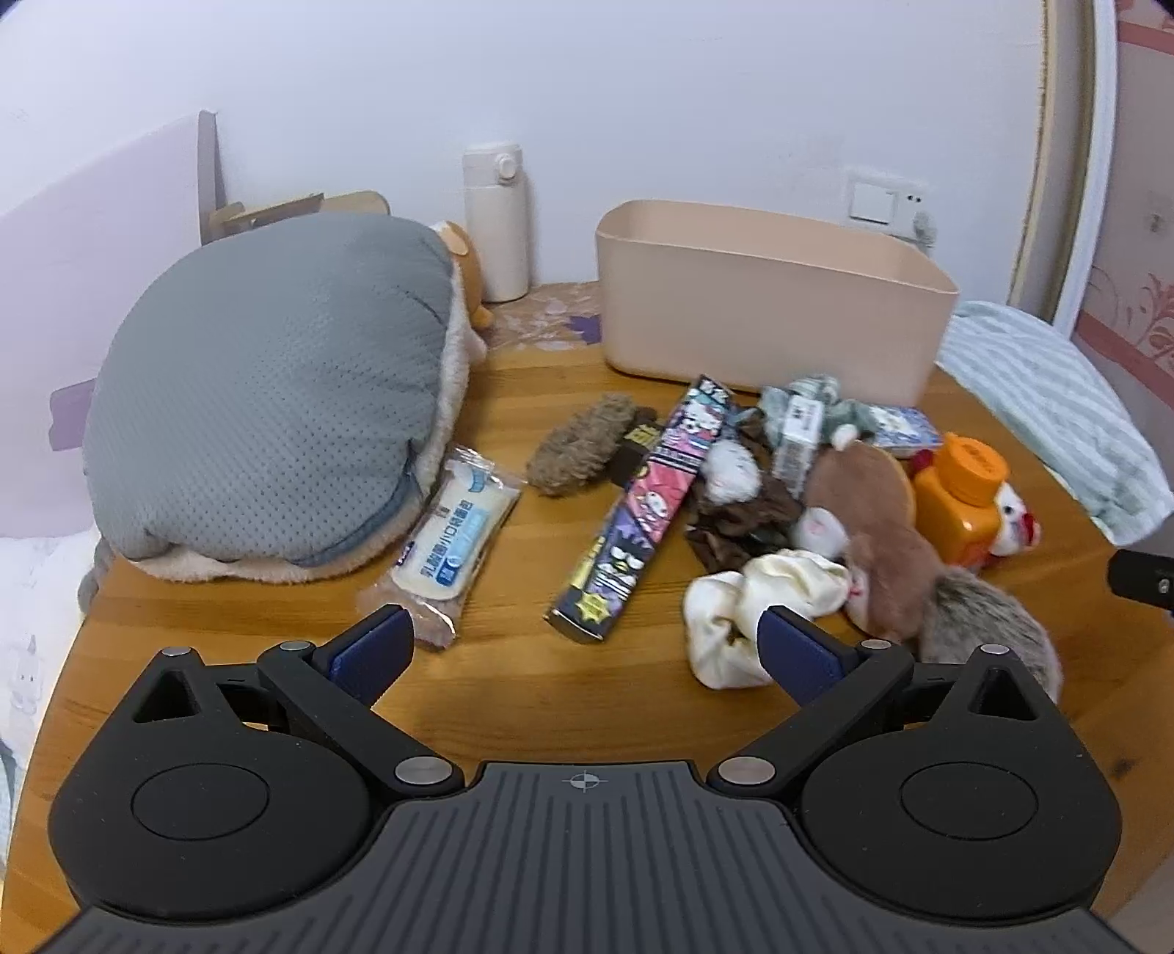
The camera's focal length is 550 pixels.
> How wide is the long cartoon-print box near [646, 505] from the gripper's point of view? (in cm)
2.7 cm
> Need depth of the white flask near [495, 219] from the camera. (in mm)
526 mm
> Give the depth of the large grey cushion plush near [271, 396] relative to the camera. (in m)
0.245 m
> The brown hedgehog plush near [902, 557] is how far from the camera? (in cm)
22.2 cm
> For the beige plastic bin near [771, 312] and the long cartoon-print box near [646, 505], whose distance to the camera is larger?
the beige plastic bin
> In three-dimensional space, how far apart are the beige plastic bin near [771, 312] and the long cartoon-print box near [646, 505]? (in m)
0.202 m
